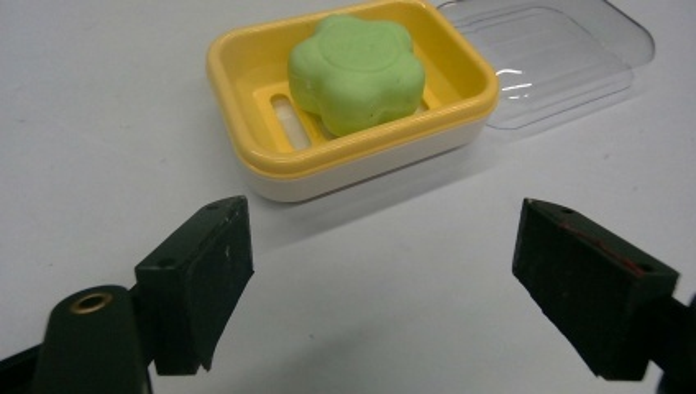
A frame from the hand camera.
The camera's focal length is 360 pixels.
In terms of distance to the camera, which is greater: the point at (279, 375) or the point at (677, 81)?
the point at (677, 81)
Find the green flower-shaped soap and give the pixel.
(355, 73)
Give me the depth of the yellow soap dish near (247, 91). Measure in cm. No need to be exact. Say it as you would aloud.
thirty centimetres
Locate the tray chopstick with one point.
not in frame
